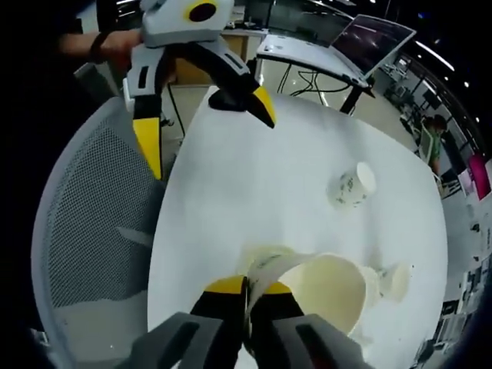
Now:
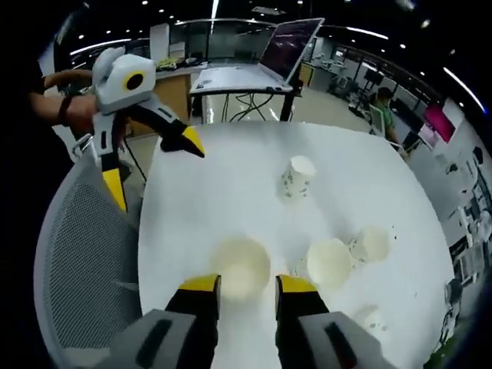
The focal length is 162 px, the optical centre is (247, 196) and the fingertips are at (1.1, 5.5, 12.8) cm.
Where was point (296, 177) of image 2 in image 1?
[355, 187]
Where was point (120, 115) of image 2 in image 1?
[170, 53]
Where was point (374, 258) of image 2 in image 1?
[393, 296]
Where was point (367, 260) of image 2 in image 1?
[385, 296]
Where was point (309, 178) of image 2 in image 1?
[367, 193]
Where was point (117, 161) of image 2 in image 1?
[158, 107]
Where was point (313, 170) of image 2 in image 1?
[373, 185]
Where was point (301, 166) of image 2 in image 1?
[364, 176]
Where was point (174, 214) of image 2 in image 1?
[211, 181]
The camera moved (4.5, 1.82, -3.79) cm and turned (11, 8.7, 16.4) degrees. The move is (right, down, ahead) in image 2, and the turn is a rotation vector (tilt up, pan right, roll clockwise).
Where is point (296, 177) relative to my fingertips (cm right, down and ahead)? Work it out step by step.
Match in image 1: (355, 187)
Lens distortion: too large to triangulate
Depth ≈ 27.5 cm
Right of the camera ≈ 8.7 cm
Down from the camera ≈ -3.3 cm
From the fingertips = (right, down, depth) - fingertips = (8.7, -3.3, 27.5) - (1.1, 5.5, 12.8) = (7.6, -8.8, 14.7) cm
Between the fingers? no
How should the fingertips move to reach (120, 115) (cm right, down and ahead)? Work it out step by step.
Match in image 1: (170, 53)
Lens distortion: too large to triangulate
Depth ≈ 14.2 cm
Right of the camera ≈ -16.6 cm
Down from the camera ≈ -10.6 cm
From the fingertips = (right, down, depth) - fingertips = (-16.6, -10.6, 14.2) - (1.1, 5.5, 12.8) = (-17.7, -16.1, 1.4) cm
Between the fingers? no
